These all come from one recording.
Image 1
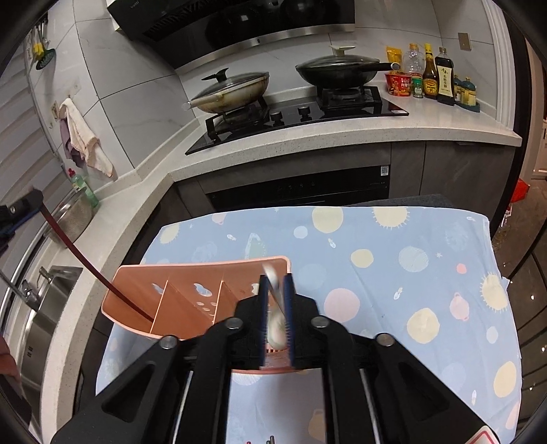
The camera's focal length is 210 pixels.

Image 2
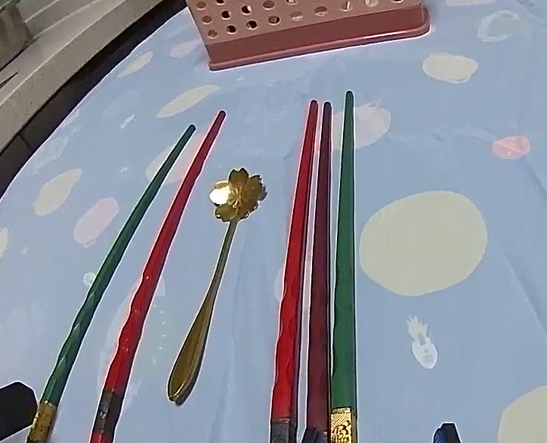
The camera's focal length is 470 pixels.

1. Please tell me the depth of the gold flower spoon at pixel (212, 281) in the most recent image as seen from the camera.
Approx. 20.4 centimetres
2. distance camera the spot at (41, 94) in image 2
Approx. 50.7 centimetres
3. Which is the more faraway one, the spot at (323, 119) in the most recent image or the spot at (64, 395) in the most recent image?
The spot at (323, 119) in the most recent image
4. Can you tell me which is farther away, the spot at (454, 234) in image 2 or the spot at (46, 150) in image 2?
The spot at (46, 150) in image 2
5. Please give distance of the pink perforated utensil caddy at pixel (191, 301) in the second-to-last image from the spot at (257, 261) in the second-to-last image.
Approx. 10.8 centimetres
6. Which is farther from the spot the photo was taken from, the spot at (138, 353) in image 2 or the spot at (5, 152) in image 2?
The spot at (5, 152) in image 2
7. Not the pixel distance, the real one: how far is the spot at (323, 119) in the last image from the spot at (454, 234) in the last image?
Approx. 12.1 centimetres
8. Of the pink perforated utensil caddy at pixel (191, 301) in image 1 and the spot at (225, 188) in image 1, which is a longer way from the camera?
The spot at (225, 188) in image 1
